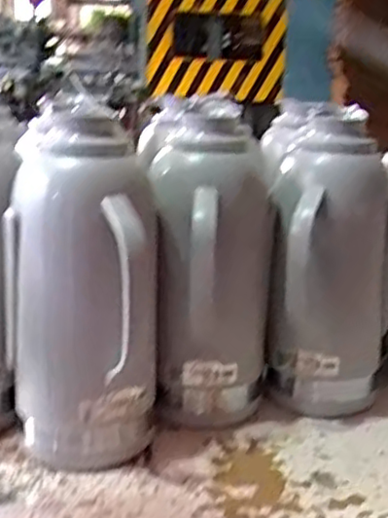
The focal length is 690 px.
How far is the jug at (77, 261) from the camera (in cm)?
77.3
